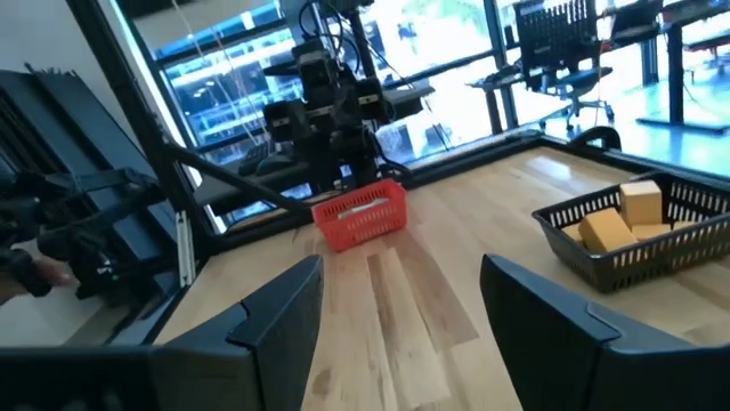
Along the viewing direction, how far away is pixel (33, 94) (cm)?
227

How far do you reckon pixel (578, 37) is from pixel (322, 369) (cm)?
259

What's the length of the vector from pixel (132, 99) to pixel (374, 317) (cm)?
58

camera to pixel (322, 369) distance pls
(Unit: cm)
37

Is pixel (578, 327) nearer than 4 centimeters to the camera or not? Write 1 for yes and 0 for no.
0

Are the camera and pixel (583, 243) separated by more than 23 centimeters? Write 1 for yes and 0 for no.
1

